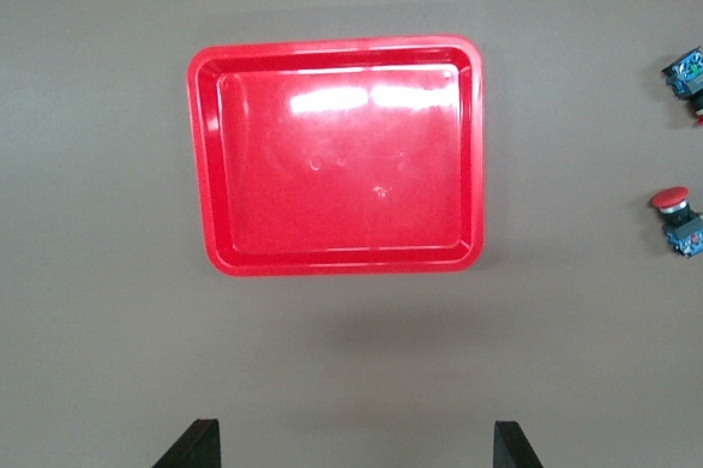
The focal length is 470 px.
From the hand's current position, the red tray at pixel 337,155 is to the left.
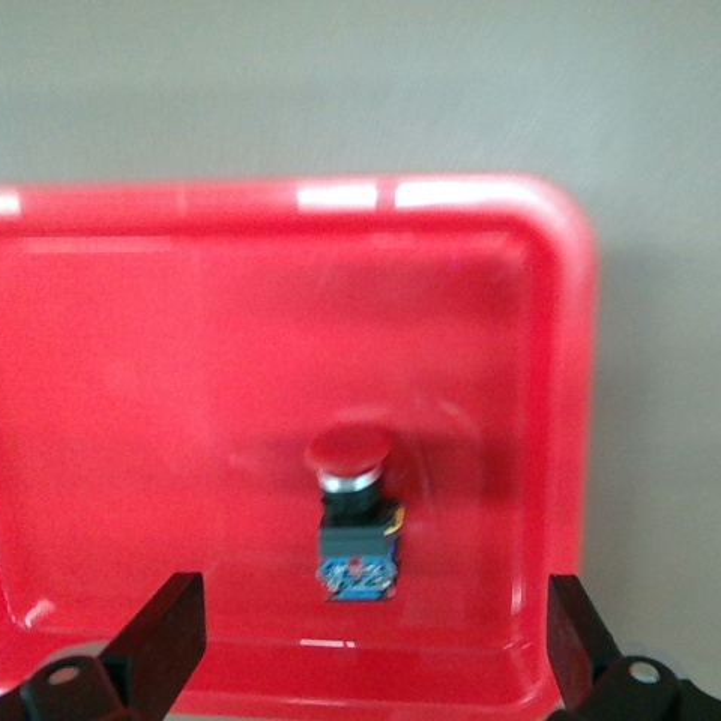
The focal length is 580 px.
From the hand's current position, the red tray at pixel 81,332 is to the left.
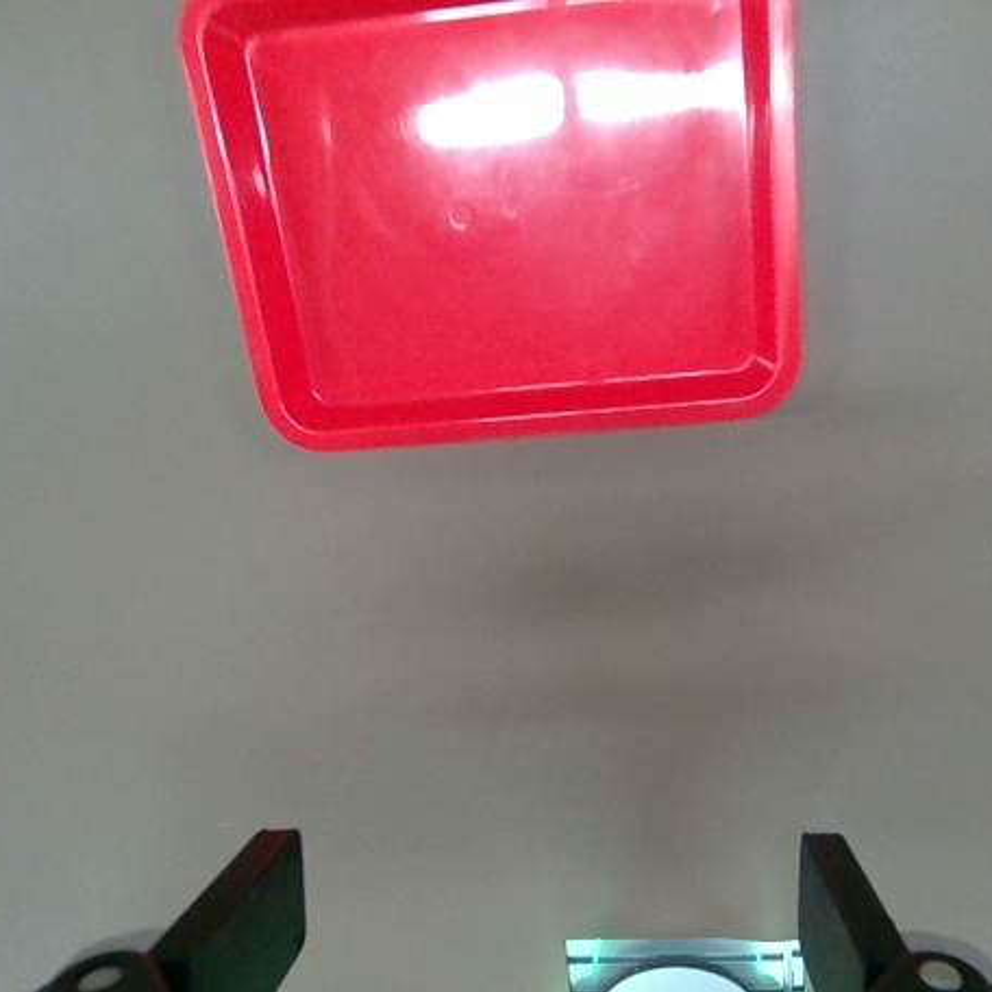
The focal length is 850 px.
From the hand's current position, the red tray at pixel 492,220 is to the left.
